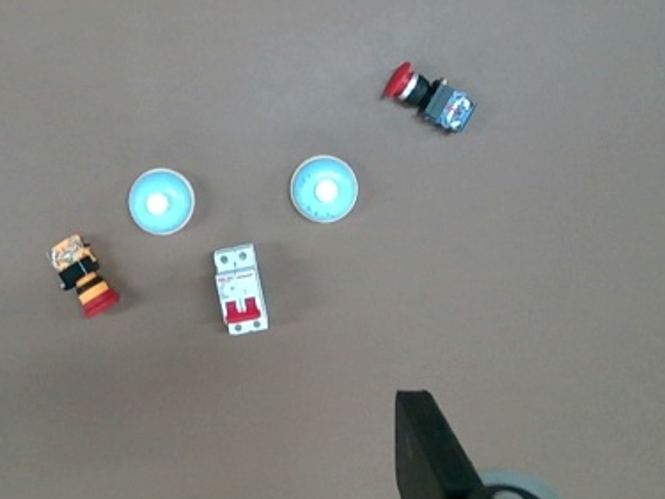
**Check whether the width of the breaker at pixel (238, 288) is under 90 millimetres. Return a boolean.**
true

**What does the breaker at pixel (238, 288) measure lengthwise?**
around 3.1 inches

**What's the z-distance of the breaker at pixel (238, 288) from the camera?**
around 24.1 inches

